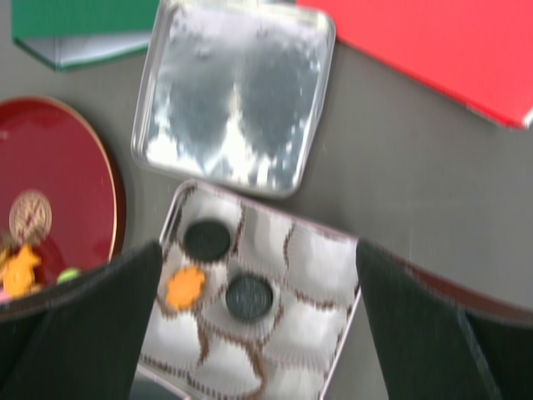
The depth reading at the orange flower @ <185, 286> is thirteen inches.
